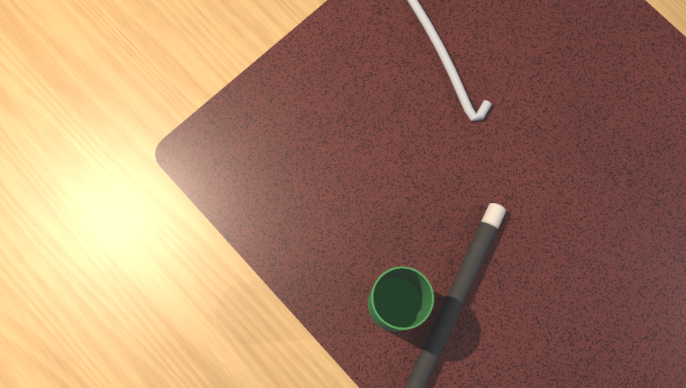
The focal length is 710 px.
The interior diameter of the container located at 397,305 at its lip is 3.0cm.
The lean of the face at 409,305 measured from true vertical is 90 degrees.
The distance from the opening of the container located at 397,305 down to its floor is 4.5cm.
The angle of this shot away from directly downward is 12 degrees.
